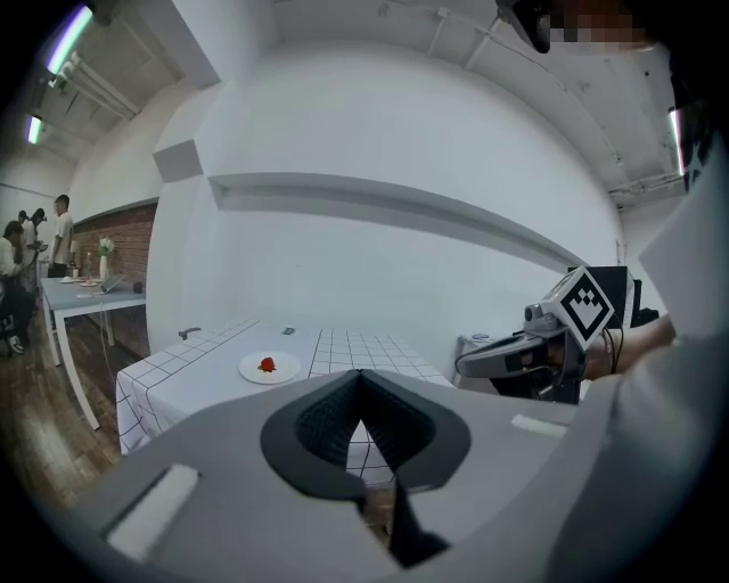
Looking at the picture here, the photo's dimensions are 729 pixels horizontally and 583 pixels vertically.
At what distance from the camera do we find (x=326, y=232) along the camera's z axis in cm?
88.0

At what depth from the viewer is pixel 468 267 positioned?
958 mm

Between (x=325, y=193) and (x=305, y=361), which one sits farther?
(x=325, y=193)

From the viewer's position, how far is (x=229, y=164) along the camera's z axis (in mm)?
662

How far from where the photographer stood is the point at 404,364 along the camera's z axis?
52.2cm

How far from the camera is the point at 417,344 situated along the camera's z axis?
0.954 metres

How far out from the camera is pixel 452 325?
0.968 meters

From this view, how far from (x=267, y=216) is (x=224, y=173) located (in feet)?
1.132

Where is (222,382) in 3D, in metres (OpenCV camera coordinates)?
(-0.302, 0.200, 0.281)

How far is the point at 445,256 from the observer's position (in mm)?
942

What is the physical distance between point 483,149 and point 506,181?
0.250m

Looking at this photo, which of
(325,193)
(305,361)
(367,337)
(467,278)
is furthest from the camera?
(467,278)

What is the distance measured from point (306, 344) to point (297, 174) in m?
0.781

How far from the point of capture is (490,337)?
3.095 feet

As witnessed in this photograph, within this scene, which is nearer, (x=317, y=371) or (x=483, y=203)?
(x=317, y=371)

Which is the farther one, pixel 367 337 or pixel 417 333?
pixel 417 333

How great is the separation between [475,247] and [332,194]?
0.923m

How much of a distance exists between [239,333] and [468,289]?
1197mm

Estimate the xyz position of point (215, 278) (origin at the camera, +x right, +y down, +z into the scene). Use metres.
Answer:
(-0.875, -0.063, 0.837)

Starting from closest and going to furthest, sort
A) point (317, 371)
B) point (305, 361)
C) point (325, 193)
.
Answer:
1. point (317, 371)
2. point (305, 361)
3. point (325, 193)

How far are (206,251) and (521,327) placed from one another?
7.175ft

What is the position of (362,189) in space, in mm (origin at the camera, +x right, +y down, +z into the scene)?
(-3, -526, 832)

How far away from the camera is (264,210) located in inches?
33.24
